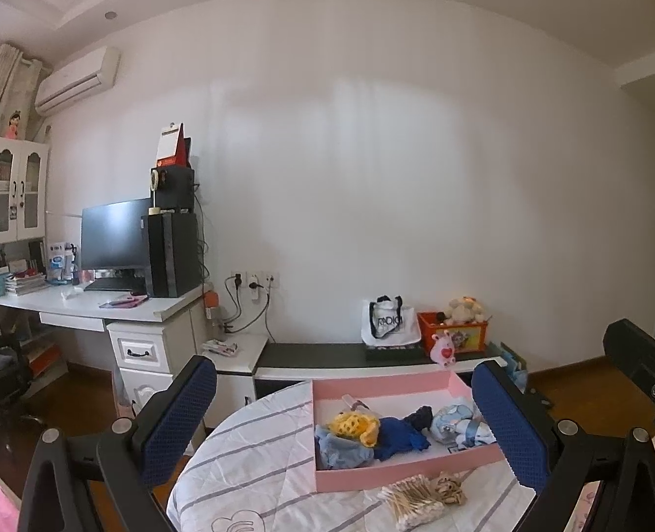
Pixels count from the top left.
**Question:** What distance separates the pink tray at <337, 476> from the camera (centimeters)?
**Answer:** 31 centimeters

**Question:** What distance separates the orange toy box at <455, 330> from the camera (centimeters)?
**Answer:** 133 centimeters

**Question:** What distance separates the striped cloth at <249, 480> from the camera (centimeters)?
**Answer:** 32 centimeters

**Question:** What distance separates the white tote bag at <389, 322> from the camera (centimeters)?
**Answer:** 139 centimeters

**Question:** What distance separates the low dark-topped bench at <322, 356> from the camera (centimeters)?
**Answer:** 140 centimeters

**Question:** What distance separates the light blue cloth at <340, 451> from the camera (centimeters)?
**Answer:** 35 centimeters

